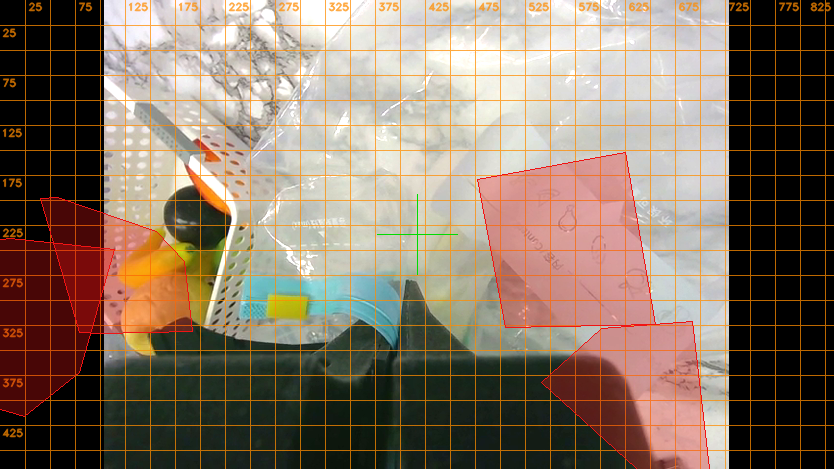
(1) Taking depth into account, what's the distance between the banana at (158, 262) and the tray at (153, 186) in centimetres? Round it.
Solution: Estimated: 14 cm.
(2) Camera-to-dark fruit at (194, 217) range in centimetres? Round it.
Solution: 37 cm or so.
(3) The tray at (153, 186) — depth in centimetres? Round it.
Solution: It's roughly 45 cm from the lens.
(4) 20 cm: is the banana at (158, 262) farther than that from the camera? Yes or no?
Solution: yes
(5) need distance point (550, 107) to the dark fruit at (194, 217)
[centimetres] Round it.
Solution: Best guess: 33 cm.
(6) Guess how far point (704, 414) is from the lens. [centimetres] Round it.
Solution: That's 24 cm.
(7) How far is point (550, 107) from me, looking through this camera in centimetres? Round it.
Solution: Roughly 24 cm from the viewpoint.
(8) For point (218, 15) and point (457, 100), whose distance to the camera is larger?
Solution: Point (218, 15), it's more distant.
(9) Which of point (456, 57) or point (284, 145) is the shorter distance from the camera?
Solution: Point (456, 57) is in front.
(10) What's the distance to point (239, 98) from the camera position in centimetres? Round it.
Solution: Somewhere near 38 cm.
